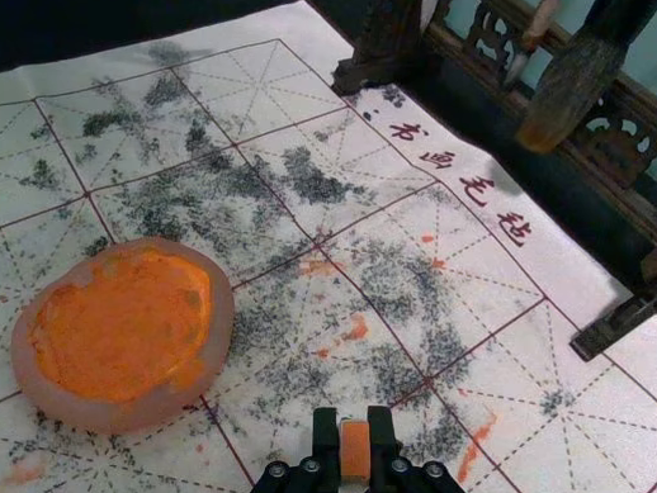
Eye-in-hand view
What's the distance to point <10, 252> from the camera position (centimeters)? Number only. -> 26.6
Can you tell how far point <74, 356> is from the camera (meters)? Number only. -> 0.221
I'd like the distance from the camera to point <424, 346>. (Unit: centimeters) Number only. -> 26.3
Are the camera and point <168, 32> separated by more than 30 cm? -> yep
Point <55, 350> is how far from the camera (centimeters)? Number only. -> 22.1
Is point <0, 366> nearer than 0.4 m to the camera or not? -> yep
